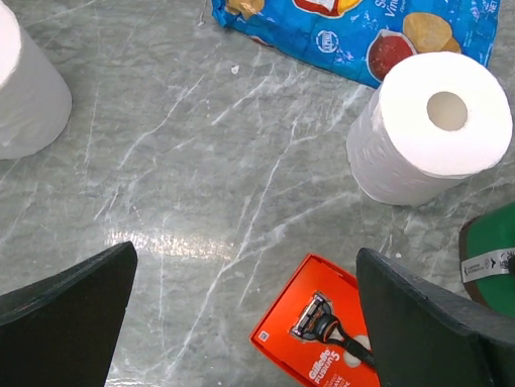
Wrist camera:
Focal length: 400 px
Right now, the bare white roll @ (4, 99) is 27.2 centimetres from the gripper tips.
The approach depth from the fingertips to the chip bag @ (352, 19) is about 33.1 centimetres.
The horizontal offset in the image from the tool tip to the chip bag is 9.8 centimetres to the right.
